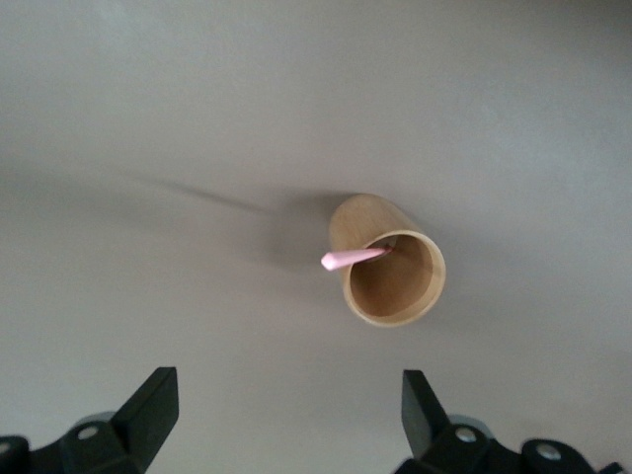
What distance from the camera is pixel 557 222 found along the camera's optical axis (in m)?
0.43

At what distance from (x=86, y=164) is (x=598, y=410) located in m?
0.71

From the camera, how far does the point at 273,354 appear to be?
0.46 metres

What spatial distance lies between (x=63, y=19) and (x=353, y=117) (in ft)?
0.88

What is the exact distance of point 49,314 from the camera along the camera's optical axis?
1.369 ft

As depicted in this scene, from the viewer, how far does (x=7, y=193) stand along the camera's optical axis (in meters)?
0.37

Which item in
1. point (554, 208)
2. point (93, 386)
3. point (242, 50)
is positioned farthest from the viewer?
point (93, 386)

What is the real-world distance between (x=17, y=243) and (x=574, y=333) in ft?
2.13

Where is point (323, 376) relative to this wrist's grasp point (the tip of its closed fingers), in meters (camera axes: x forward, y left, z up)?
(0.308, -0.017, -0.111)

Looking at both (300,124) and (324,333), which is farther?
(324,333)

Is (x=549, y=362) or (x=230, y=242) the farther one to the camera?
(x=549, y=362)

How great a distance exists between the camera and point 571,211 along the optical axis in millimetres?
423

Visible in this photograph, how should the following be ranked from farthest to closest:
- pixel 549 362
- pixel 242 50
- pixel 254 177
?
pixel 549 362, pixel 254 177, pixel 242 50

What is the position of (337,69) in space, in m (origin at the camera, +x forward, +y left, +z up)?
(0.357, -0.018, 0.158)

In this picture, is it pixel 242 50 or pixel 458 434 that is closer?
pixel 458 434

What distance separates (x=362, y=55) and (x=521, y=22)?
0.502 ft

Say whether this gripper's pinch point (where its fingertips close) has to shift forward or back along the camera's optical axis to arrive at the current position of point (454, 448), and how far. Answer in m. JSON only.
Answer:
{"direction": "back", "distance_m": 0.066}

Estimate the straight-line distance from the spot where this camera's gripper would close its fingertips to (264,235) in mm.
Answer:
254

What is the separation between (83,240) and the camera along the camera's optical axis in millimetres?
393

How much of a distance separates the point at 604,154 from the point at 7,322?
67.3 cm

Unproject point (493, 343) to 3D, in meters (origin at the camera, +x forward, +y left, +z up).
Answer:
(0.474, -0.218, -0.131)

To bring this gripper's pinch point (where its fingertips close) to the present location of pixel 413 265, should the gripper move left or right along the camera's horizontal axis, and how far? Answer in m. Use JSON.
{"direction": "right", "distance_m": 0.096}

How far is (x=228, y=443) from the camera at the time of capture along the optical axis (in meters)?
0.50

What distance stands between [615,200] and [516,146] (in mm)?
140

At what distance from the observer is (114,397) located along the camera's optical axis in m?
0.46

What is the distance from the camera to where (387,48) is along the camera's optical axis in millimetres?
354

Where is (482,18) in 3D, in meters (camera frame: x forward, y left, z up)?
(0.351, -0.152, 0.204)
